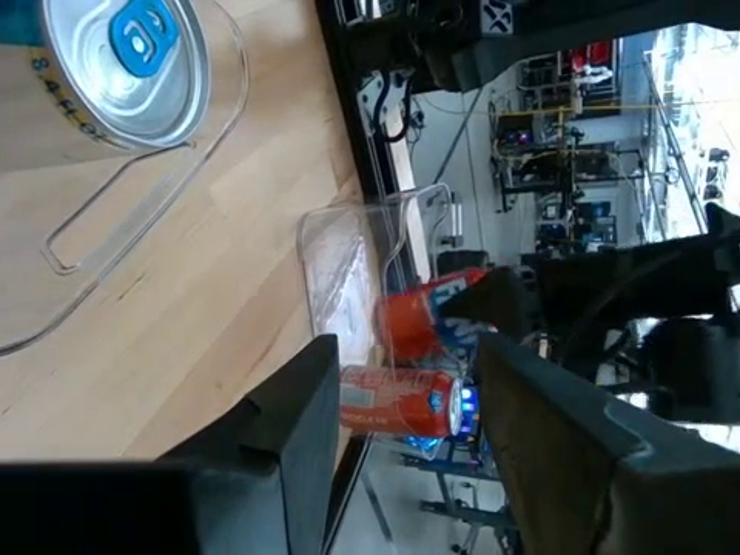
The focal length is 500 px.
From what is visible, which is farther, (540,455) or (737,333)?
(737,333)

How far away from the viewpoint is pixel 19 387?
23.1 centimetres

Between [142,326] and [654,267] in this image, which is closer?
[142,326]

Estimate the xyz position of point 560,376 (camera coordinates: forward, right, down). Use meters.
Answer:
(0.083, 0.031, 0.016)

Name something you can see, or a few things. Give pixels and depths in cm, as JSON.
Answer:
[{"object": "blue-topped can", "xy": [110, 77], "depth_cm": 12.3}]

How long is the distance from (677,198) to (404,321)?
177.73 inches

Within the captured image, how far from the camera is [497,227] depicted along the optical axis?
438.6 cm

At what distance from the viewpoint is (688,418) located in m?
0.328

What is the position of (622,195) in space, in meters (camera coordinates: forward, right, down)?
(4.239, 2.096, -0.687)

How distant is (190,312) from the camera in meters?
0.339

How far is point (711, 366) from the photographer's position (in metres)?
0.327

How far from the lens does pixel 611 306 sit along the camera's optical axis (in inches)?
14.71

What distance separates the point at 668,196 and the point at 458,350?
4.483 metres

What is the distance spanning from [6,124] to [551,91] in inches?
181.20

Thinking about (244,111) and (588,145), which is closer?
(244,111)

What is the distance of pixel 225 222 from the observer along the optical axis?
0.373 m

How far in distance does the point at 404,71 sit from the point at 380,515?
2367mm

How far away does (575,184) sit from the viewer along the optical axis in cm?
426.4
